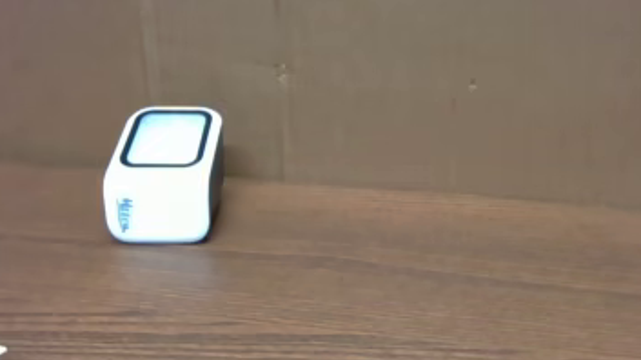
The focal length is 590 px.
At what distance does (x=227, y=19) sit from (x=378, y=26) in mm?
154

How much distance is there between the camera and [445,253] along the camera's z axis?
510 mm

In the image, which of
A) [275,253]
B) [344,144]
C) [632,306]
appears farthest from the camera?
[344,144]

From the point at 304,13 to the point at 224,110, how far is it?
13.8 centimetres

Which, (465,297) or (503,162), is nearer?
(465,297)

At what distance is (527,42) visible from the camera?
0.56m

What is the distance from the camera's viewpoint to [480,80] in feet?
1.92

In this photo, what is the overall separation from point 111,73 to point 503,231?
17.73 inches

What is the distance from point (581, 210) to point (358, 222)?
0.769ft

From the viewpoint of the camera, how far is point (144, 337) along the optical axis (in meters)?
0.41

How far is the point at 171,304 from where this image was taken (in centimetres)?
44.6

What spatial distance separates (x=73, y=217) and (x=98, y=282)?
0.14 metres

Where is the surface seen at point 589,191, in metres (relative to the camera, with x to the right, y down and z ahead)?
(0.283, 0.012, 0.599)

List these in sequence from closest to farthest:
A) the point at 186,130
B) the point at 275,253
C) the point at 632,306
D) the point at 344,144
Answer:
the point at 632,306 < the point at 275,253 < the point at 186,130 < the point at 344,144

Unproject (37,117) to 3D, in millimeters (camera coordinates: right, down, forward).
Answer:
(-326, -71, 714)

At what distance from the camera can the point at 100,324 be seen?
42.3 centimetres

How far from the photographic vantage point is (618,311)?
16.74 inches

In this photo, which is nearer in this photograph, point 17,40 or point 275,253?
point 275,253

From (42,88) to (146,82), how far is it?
5.02 inches

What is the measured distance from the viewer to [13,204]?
61.9cm

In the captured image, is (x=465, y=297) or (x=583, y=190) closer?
(x=465, y=297)

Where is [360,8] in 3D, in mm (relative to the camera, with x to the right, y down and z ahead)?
(41, -166, 585)

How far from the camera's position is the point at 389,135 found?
0.63 m
